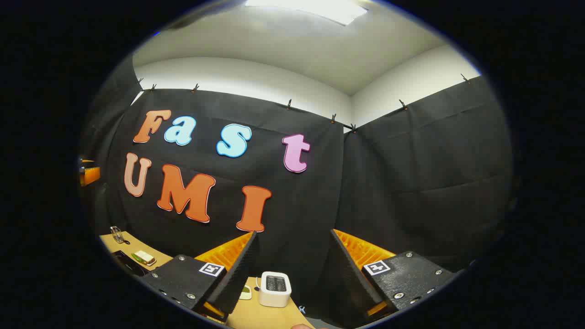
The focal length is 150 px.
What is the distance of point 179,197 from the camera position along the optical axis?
68.5cm

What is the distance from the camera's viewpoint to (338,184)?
3.514 feet

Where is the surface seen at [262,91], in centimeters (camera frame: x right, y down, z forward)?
(-48.8, -134.8, 197.0)

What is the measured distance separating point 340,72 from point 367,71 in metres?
0.512

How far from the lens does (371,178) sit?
0.919 metres

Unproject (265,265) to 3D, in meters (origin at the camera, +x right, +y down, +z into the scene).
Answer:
(-0.189, 0.750, 0.768)

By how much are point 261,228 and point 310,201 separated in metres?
0.389

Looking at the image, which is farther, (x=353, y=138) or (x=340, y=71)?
(x=340, y=71)

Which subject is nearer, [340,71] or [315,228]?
[315,228]

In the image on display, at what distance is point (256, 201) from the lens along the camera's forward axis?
87.1 cm

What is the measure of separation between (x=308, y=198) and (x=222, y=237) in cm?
65.7

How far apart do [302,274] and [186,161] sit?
3.926 feet

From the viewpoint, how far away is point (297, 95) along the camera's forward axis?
2200mm

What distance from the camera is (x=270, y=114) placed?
3.603ft

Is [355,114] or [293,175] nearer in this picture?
[293,175]

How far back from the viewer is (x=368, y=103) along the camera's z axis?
1991 mm

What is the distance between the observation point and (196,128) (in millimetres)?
855
